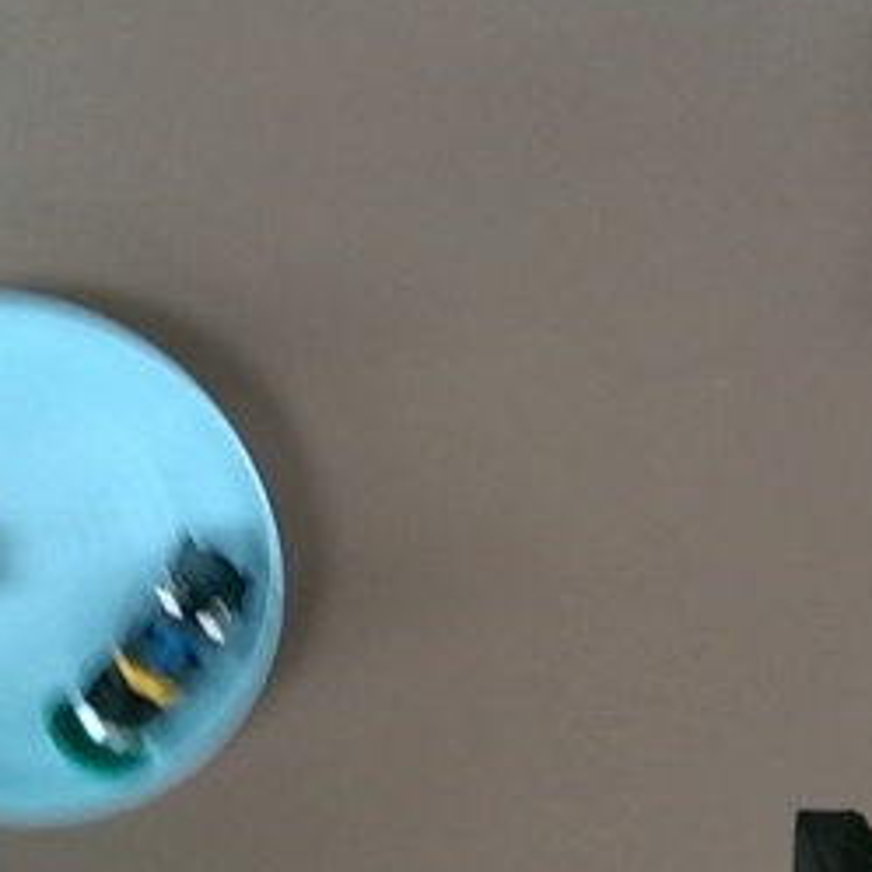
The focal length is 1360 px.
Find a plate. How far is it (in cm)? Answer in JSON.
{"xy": [68, 450], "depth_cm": 45.4}
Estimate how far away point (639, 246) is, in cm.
44.3
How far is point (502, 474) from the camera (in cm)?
46.1
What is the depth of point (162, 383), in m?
0.442
